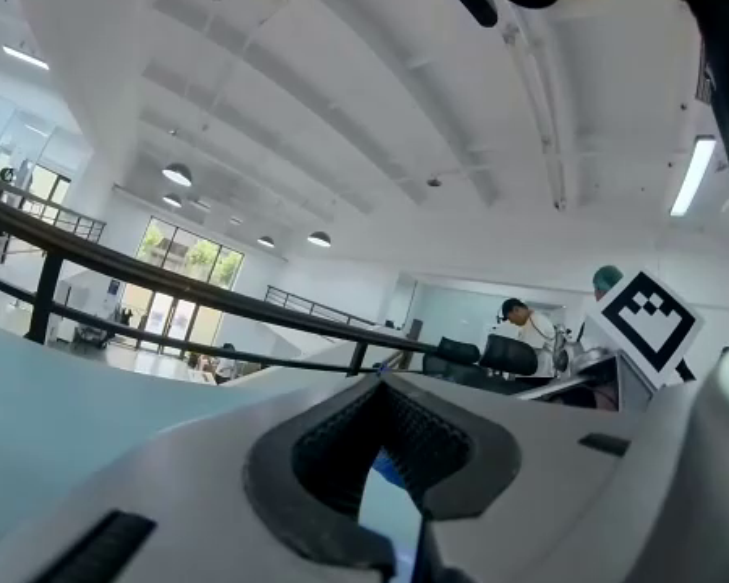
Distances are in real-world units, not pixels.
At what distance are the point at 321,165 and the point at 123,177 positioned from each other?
5283 millimetres

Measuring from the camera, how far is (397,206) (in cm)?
542.6

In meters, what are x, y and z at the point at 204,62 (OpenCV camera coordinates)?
(-2.218, -3.282, 2.036)

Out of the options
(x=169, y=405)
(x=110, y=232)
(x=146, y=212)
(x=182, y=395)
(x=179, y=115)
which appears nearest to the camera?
(x=169, y=405)

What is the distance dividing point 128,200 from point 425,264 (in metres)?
7.64

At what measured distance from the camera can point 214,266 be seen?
232.09 inches

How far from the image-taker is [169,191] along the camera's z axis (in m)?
4.78

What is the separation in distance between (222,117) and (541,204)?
586.8cm

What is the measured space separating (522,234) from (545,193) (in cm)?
81.3

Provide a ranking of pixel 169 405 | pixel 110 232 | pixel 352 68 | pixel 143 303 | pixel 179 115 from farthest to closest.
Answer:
pixel 143 303 → pixel 110 232 → pixel 179 115 → pixel 352 68 → pixel 169 405

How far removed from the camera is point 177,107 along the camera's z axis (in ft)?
9.16

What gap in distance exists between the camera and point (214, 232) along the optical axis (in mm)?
5835

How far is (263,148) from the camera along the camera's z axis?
392.6 cm

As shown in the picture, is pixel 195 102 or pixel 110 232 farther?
pixel 110 232

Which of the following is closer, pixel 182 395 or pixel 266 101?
pixel 182 395

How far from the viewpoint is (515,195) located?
3.78m

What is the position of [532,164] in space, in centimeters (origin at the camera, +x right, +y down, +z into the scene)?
(251.0, -172.2, 293.2)

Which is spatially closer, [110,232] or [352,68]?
[352,68]

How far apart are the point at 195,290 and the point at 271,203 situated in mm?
6155

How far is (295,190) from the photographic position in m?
5.38

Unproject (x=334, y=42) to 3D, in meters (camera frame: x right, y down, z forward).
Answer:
(-0.226, -2.778, 1.852)

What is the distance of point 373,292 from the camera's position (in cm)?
556.1

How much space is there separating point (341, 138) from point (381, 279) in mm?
3125
